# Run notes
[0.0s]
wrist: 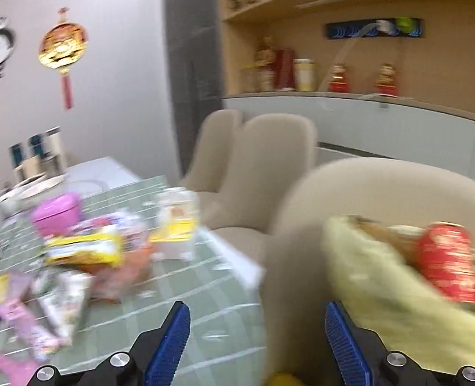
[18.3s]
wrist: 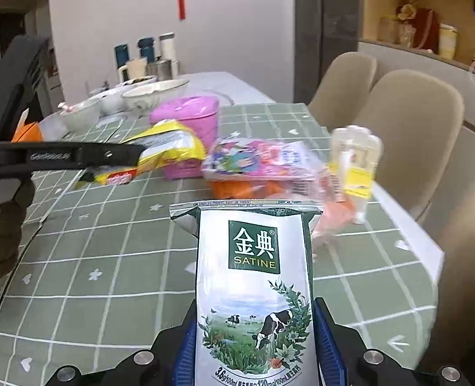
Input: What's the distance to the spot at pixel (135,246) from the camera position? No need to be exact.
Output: Depth: 25 centimetres.
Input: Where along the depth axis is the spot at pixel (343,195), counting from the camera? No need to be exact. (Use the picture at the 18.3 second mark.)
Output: About 24 centimetres.
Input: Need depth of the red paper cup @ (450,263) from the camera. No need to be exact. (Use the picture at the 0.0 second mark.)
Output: Maybe 17 centimetres.
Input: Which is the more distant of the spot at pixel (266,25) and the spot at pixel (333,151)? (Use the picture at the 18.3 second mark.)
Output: The spot at pixel (266,25) is deeper.
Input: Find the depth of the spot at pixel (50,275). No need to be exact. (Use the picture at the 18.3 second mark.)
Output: The camera is 23 centimetres from the spot at pixel (50,275).
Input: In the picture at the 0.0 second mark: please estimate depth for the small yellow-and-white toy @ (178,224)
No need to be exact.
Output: I'd estimate 37 centimetres.
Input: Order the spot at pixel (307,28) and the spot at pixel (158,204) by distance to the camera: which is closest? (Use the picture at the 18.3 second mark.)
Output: The spot at pixel (158,204) is closest.
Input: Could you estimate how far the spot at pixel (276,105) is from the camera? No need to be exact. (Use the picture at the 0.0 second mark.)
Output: It's 115 centimetres away.
